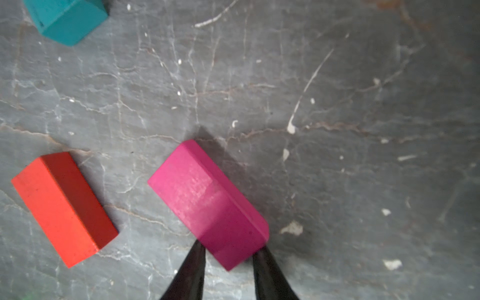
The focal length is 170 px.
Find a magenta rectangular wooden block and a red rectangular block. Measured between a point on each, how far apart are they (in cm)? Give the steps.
Magenta rectangular wooden block: pixel (207, 200), depth ~ 8.1 cm
Red rectangular block: pixel (62, 205), depth ~ 9.6 cm
Gap across the image ~ 8.5 cm
Depth gap = 9.6 - 8.1 = 1.5 cm
Distance = sqrt(gap across the image**2 + depth gap**2) = sqrt(8.5**2 + 1.5**2) = 8.6 cm
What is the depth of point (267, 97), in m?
0.083
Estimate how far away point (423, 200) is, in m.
0.080
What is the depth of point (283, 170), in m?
0.088
